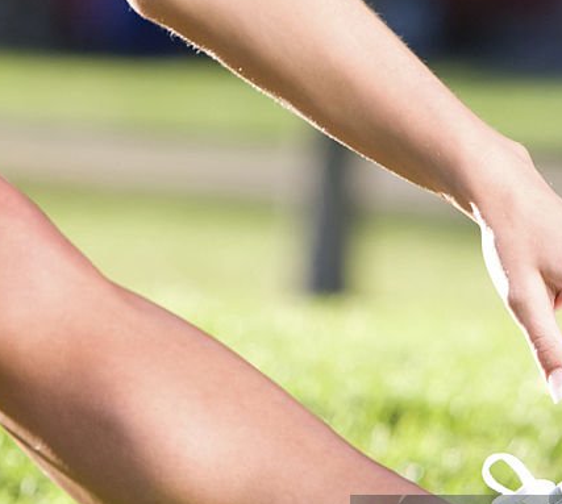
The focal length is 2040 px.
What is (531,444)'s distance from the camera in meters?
4.07

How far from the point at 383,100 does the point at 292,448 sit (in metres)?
0.41

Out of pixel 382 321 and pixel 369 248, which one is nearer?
pixel 382 321

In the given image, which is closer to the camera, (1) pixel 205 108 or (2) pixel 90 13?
(1) pixel 205 108

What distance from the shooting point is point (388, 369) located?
4.62 m

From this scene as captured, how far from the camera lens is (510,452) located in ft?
13.4

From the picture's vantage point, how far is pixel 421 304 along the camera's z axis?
28.8 feet

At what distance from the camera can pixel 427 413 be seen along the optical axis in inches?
166

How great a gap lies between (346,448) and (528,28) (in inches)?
696

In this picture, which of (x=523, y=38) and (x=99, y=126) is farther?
(x=523, y=38)

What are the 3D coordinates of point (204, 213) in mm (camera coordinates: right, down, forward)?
(-401, -200, 10708)

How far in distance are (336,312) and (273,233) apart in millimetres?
4311

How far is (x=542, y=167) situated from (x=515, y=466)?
9.51 meters

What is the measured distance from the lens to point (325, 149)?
7588mm

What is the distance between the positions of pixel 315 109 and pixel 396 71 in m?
0.13

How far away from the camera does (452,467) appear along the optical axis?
386 centimetres

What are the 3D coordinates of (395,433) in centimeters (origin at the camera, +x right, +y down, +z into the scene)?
(23, 37, 411)

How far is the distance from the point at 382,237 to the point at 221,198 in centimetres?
116

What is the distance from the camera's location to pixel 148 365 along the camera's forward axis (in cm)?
229

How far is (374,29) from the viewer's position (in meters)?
2.35

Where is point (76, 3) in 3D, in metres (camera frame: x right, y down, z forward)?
(-1.85, -2.26, 18.57)

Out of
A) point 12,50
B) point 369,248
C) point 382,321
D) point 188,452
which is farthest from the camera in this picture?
point 12,50

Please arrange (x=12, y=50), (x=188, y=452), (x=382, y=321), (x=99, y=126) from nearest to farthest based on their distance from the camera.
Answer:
(x=188, y=452) < (x=382, y=321) < (x=99, y=126) < (x=12, y=50)
